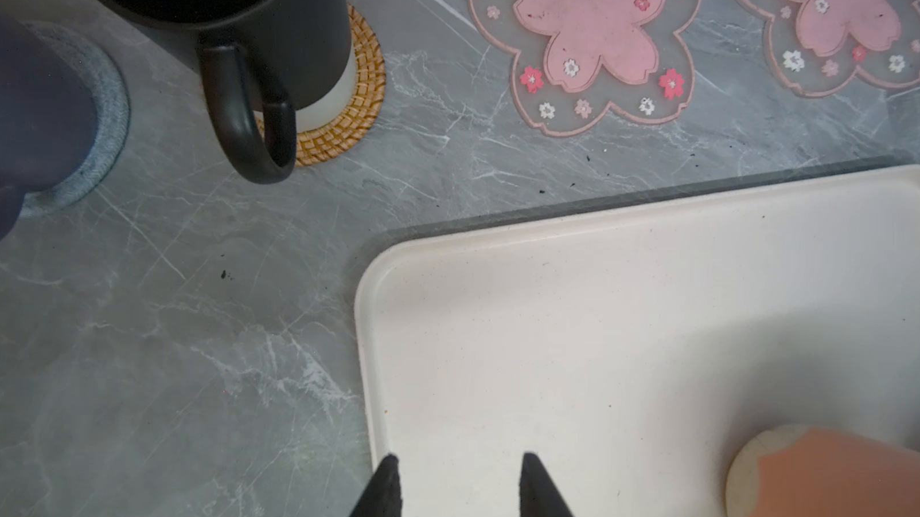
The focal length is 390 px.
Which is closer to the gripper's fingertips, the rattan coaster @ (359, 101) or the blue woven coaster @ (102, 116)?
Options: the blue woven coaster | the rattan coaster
the rattan coaster

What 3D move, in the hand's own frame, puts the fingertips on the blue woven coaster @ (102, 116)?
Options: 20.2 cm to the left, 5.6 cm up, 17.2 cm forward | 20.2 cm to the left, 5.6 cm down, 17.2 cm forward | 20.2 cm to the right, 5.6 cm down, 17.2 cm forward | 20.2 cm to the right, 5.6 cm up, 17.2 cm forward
20.2 cm to the left, 5.6 cm up, 17.2 cm forward

